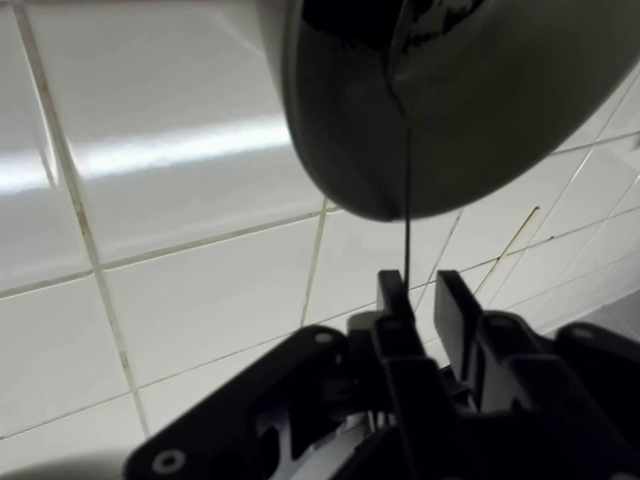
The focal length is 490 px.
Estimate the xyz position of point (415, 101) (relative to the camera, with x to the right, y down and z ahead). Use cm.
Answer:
(4.1, -6.0, 21.0)

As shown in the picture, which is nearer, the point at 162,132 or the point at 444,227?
the point at 162,132

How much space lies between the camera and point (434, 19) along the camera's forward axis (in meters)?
0.20

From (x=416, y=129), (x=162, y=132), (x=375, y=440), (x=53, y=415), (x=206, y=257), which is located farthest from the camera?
(x=53, y=415)

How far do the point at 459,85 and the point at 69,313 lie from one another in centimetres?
20.4

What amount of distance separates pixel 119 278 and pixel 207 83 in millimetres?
104

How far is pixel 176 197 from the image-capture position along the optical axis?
0.21 m

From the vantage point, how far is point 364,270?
12.83 inches

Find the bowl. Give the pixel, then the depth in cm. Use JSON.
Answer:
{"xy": [497, 127], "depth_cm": 19.8}

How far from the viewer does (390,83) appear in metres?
0.21

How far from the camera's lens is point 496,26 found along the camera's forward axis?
0.20 metres

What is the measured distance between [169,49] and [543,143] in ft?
0.46

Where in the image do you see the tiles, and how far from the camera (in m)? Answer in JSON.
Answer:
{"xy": [189, 148], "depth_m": 0.196}

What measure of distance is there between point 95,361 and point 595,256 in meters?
0.51

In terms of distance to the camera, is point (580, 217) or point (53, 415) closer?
point (53, 415)

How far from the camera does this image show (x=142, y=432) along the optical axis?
344mm

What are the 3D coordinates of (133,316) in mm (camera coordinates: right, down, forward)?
(-95, 39, 253)

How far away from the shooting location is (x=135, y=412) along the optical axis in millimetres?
321

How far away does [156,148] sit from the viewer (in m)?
0.19
